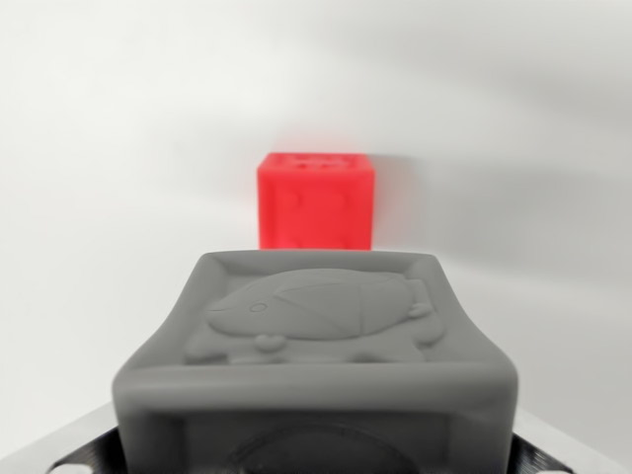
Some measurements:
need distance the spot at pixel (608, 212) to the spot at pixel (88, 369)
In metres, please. 0.326
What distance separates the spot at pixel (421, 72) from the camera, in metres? 0.267
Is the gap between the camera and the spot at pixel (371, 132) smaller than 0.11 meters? Nope
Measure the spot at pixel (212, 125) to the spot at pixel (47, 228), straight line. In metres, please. 0.115
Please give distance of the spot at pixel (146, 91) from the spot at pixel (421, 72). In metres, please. 0.148
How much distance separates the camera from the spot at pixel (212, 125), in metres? 0.276
